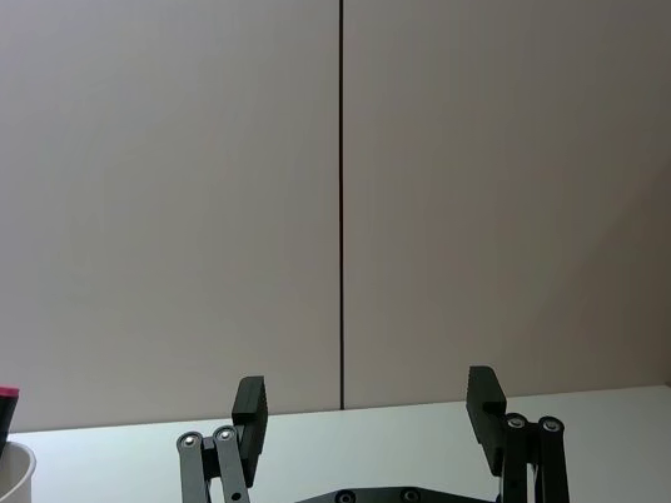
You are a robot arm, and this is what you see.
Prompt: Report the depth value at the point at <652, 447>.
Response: 0.520 m

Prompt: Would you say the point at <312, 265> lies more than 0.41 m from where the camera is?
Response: yes

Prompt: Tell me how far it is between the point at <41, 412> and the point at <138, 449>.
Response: 0.127 m

